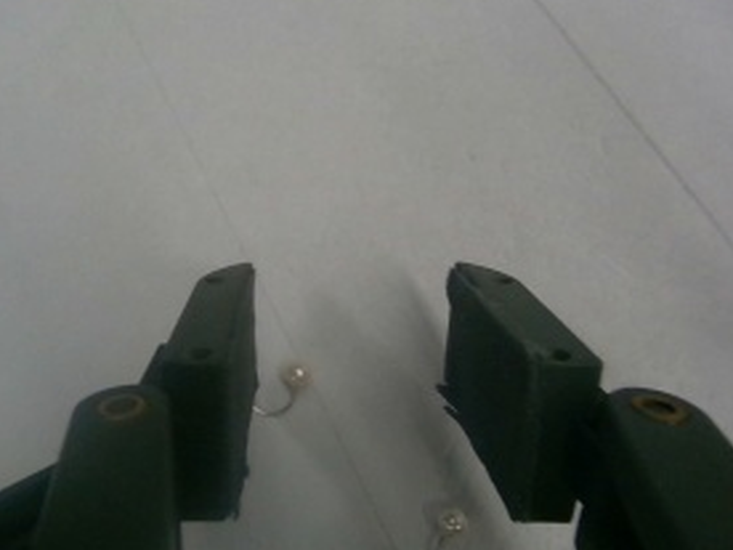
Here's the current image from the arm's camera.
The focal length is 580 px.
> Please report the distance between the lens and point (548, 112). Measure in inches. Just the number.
5.5
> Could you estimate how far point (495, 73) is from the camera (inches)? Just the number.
5.6
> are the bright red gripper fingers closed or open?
They're open, but they're dark greenish-black, not bright red.
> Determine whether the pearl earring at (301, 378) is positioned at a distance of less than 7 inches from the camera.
Yes.
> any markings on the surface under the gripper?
Yes, thin dark lines run diagonally across it.
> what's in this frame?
A dark two-fingered gripper is open over a pale surface with thin lines on it, and two small shiny beads, at least one on a curved wire, lie near the fingers.
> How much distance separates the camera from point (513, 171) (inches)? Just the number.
5.3
